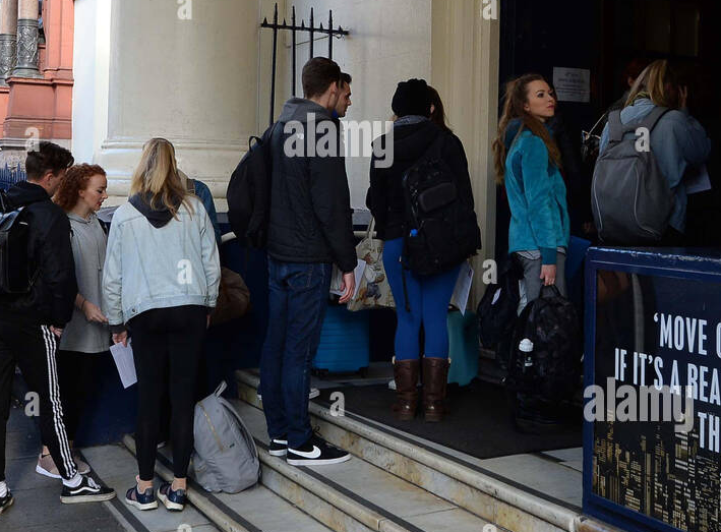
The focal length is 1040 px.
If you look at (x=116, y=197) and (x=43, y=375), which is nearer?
(x=43, y=375)

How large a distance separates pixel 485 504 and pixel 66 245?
2.37 m

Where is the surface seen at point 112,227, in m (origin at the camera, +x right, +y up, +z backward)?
(-1.21, 0.19, -5.03)

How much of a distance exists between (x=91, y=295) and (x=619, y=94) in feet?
12.4

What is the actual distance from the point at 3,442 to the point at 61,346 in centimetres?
69

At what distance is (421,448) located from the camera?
16.1 ft

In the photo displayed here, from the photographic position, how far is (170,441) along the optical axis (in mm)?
5661

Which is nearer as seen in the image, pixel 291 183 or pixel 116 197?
pixel 291 183

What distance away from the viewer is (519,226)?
5088mm

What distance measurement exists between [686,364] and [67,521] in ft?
10.4

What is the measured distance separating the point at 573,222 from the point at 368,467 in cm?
235

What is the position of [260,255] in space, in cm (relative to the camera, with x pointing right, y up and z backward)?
(-65, 7, -676)

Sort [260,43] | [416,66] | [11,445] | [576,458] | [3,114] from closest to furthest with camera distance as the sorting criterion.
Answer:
[576,458]
[11,445]
[416,66]
[260,43]
[3,114]

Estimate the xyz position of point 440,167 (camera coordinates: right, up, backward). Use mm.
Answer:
(408, 502, -5252)

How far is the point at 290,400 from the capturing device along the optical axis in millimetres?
5247

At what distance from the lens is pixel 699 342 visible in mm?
3219

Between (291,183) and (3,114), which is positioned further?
(3,114)

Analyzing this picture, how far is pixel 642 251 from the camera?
349 cm

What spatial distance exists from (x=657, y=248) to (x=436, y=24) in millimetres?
4186

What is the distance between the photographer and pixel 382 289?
247 inches

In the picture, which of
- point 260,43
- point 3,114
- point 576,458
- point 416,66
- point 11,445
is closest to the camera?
point 576,458

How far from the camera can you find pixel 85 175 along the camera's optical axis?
18.0ft

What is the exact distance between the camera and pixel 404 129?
5.31 meters
